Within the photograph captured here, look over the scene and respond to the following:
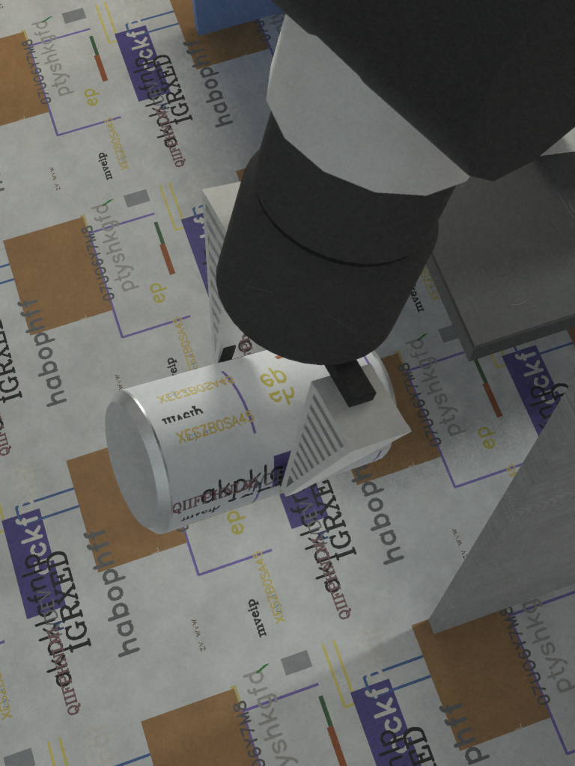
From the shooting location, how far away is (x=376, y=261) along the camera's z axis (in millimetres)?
376

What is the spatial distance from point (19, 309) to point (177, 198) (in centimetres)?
29.9

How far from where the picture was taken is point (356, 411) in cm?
42.2

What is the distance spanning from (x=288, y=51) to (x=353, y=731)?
1250 millimetres

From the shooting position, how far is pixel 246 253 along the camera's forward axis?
15.46 inches

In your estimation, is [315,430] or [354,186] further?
[315,430]

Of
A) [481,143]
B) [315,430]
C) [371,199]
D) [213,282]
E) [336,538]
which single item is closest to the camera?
[481,143]

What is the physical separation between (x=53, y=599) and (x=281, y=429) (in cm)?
111.1

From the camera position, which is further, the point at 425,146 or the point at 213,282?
the point at 213,282

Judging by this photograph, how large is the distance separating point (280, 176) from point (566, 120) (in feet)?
0.300

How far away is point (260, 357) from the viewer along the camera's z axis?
51.1 cm

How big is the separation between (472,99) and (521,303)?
0.704 m

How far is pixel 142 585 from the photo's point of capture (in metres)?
1.526

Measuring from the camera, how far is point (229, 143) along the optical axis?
1792mm

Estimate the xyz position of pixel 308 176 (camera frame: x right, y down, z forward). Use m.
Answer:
(0.007, -0.065, 0.352)

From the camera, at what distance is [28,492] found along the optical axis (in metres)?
1.577

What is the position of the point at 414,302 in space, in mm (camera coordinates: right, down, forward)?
(190, -121, 1683)

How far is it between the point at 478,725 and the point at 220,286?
3.840ft

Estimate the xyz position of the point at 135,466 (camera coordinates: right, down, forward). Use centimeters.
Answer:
(-6.6, 3.6, 48.7)

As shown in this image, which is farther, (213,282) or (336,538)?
(336,538)

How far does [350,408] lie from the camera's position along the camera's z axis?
42.2 centimetres

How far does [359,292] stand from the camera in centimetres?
38.3

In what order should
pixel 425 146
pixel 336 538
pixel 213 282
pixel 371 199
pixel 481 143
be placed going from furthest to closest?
pixel 336 538
pixel 213 282
pixel 371 199
pixel 425 146
pixel 481 143
